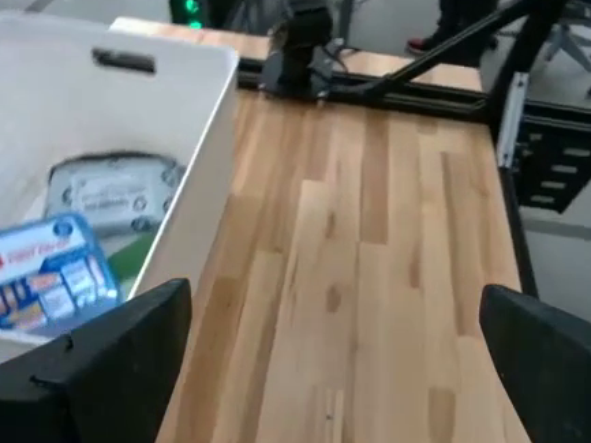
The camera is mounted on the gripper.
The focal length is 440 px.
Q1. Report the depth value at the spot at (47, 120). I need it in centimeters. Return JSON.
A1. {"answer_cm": 60.9}

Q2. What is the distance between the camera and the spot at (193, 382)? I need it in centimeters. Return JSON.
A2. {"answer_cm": 48.3}

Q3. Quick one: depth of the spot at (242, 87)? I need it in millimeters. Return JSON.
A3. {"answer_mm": 828}

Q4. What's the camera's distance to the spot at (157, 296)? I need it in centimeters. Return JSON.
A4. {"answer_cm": 9.5}

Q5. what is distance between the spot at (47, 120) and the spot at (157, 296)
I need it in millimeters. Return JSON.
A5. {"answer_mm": 619}

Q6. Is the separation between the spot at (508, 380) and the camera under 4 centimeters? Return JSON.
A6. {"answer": false}

